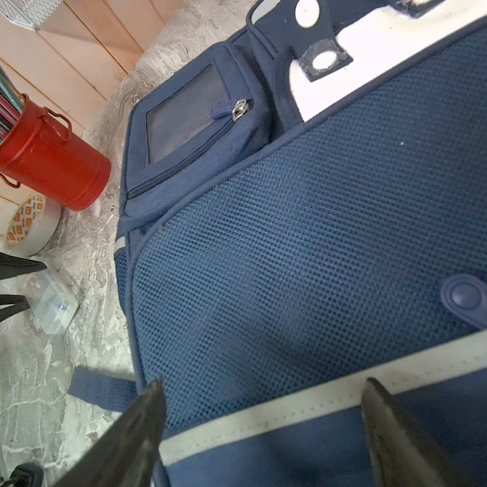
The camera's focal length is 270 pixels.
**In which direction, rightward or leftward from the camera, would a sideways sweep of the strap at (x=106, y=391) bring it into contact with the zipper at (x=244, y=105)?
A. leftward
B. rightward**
B

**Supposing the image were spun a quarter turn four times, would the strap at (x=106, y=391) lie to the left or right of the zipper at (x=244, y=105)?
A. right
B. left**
B

